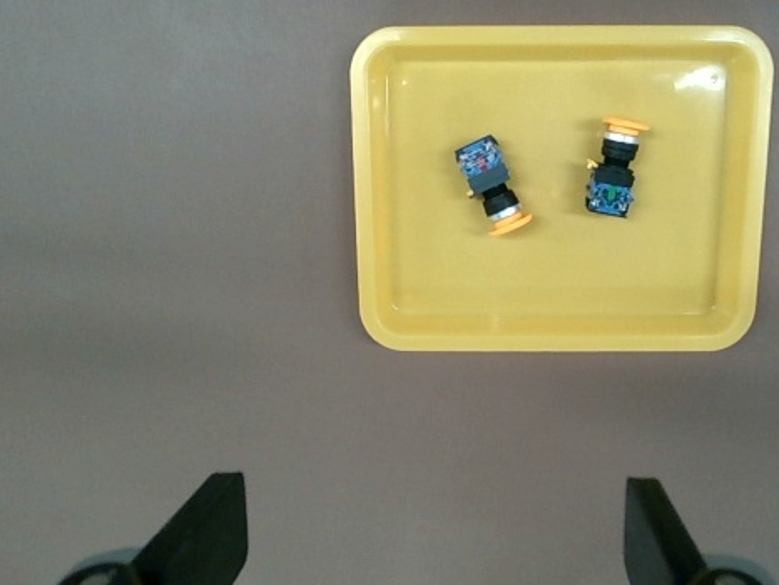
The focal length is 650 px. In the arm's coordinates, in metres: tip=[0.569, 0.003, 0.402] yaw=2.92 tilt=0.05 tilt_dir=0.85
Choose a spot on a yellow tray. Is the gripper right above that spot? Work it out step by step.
Yellow tray: pixel (664, 278)
Going straight down, the gripper lands at: (478, 251)
Error right in the image ≈ 0.161 m
Error up in the image ≈ -0.025 m
Image right, in the arm's axes = (cos(yaw), sin(yaw)) = (cos(2.92), sin(2.92)) = (-0.976, 0.220)
Image up, in the arm's axes = (-sin(yaw), cos(yaw)) = (-0.220, -0.976)
Move = error right * image right + error up * image up = 0.161 * (-0.976, 0.220) + (-0.025) * (-0.220, -0.976) = (-0.152, 0.060) m
New position = tip + move = (0.569, 0.003) + (-0.152, 0.060) = (0.417, 0.063) m
Length of the move = sqrt((-0.152)^2 + 0.060^2) = 0.163 m
Lined up (within 0.02 m)? 0.163 >= 0.02, so no
